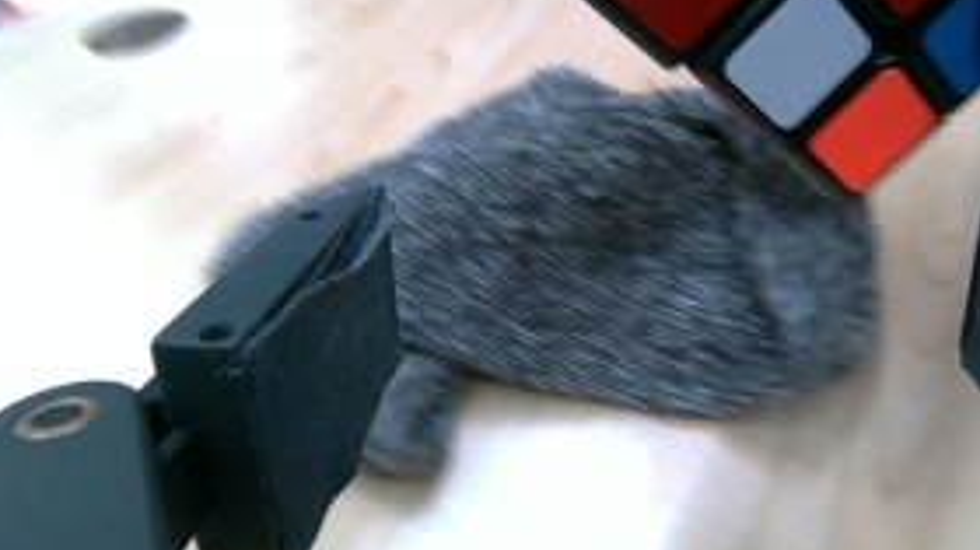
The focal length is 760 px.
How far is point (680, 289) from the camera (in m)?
0.194
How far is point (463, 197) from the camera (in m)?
0.191
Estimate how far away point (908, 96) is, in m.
0.096
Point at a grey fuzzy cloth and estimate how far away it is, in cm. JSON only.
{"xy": [617, 260], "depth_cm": 19.4}
